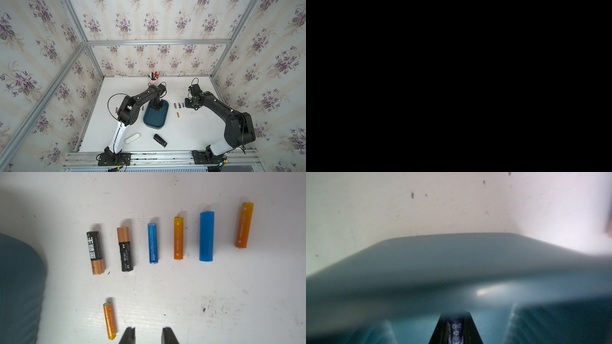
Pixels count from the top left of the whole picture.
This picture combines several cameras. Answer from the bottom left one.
Input: how far is the lone orange battery at pixel [109, 320] in front of gripper along the direction its pointing
Tell me briefly.
Output: 2.6 inches or so.
Input: Which way must you shift to be aligned with the lone orange battery at pixel [109, 320]: left or right? Tell me briefly.
Output: Left.
Input: Estimate the distance between the camera and the storage box at pixel [15, 281]. Tell me briefly.
Output: Maybe 5.6 inches.
Input: You're trying to reach the storage box at pixel [15, 281]. Move left or right? Tell me briefly.
Output: Left, I think.
